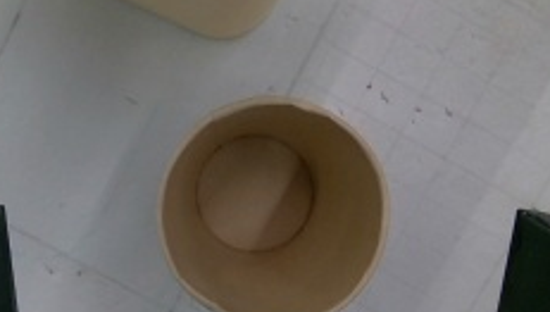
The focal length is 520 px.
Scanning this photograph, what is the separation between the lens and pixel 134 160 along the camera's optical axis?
234mm

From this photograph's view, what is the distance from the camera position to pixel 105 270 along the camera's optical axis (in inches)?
9.15

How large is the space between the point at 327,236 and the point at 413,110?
7.8cm

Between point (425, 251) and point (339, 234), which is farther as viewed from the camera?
point (425, 251)

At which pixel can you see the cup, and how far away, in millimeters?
[275,227], 241 millimeters

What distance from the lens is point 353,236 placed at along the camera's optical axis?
7.30 inches

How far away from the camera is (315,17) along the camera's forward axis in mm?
244

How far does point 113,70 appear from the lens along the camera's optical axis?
23.3 centimetres

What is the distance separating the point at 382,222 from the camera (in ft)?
0.537

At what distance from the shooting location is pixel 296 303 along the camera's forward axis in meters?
0.174

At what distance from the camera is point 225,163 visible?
0.237 metres

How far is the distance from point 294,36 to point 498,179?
0.116m

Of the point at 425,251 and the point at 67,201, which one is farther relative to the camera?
the point at 425,251

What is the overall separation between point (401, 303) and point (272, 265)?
71 mm

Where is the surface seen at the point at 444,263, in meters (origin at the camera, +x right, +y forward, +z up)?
(0.079, 0.252, -0.051)

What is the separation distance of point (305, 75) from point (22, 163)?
0.137 meters

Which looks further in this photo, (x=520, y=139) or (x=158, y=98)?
(x=520, y=139)

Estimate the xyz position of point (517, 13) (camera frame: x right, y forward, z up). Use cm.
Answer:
(10.8, 25.5, 6.4)
